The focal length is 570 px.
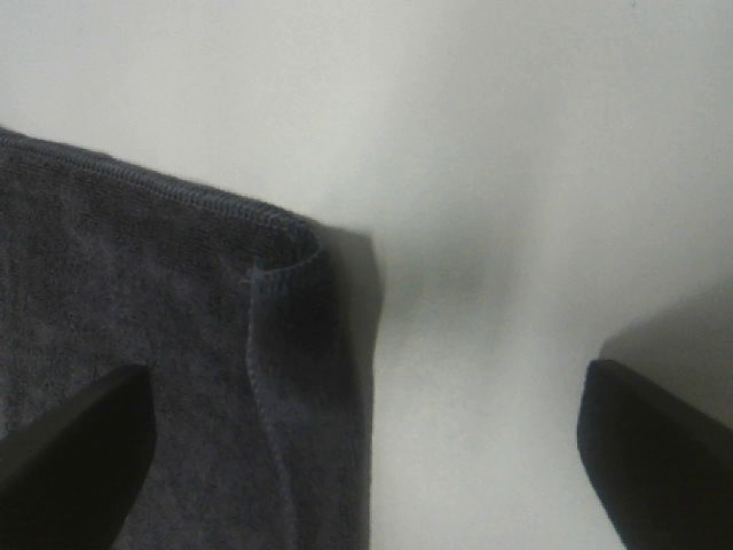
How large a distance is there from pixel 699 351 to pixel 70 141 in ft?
0.586

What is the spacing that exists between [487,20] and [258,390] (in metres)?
0.105

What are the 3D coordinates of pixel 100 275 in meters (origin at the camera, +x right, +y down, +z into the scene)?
(-0.085, 0.006, 0.184)

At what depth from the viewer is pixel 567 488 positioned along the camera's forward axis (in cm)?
12.6

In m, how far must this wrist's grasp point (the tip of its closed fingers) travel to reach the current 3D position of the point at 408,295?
0.028

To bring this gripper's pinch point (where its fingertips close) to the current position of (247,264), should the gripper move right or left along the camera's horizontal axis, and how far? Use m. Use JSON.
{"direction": "left", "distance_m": 0.032}

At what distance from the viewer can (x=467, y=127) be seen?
0.406 feet

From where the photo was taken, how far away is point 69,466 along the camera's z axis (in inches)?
3.49

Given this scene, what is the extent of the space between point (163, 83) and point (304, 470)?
11.3cm

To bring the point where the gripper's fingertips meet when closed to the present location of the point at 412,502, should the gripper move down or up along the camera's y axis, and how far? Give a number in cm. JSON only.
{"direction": "down", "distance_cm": 3.1}

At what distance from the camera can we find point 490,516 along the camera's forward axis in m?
0.136

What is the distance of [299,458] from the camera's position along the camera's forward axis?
0.155m

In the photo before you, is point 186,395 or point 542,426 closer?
point 542,426

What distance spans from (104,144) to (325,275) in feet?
0.284

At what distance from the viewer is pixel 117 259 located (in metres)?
0.179

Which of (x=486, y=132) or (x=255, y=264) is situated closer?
(x=486, y=132)

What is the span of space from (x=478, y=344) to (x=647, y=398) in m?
0.038

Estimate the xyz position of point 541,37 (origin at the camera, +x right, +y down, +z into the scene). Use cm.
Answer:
(3.4, -4.3, 11.4)

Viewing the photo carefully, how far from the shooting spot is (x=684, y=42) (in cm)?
10.3

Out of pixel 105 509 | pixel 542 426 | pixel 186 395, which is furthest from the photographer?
pixel 186 395

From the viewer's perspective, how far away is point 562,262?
118 mm

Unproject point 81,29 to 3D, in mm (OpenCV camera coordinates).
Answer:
(-84, -66, 170)

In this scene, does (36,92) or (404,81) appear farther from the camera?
(36,92)

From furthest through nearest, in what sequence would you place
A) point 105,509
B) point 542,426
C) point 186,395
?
point 186,395 → point 542,426 → point 105,509

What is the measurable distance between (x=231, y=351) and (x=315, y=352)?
3.2 centimetres

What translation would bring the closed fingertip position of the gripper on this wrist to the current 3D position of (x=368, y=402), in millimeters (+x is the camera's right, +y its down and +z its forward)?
(0, 6, 25)

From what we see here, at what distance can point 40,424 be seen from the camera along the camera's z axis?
0.090 m
